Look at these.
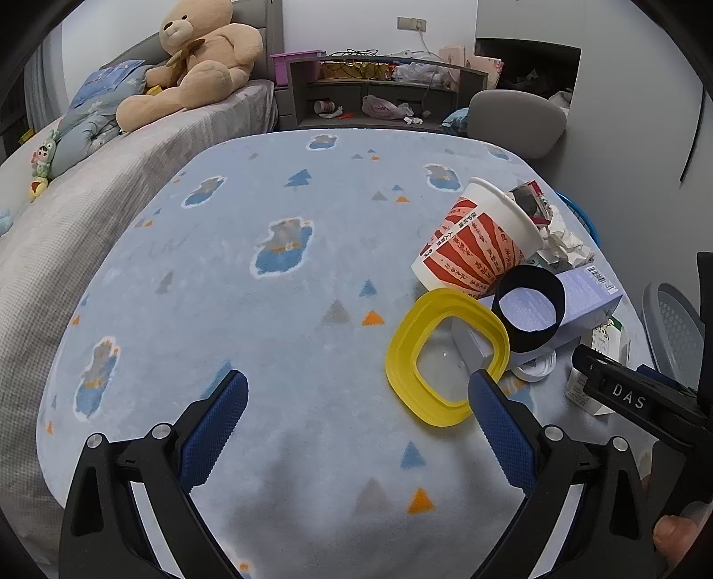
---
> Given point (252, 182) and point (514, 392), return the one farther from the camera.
point (252, 182)
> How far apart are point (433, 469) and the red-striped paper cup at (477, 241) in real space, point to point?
0.139 m
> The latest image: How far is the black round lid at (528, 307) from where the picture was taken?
0.149 m
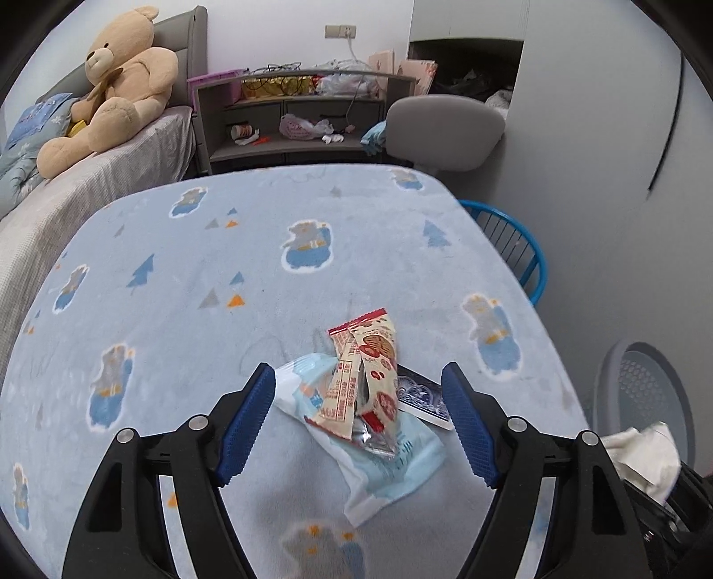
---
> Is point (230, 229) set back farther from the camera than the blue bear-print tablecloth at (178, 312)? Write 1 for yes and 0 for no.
1
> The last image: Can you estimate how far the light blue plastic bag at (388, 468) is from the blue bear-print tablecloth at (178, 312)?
0.213 m
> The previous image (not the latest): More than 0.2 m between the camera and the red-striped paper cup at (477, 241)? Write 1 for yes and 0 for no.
0
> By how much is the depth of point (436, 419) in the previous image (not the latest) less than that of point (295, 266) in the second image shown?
0.120 m
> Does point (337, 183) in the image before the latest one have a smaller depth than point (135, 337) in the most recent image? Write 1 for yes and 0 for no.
0
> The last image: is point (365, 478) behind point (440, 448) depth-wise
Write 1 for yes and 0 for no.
0
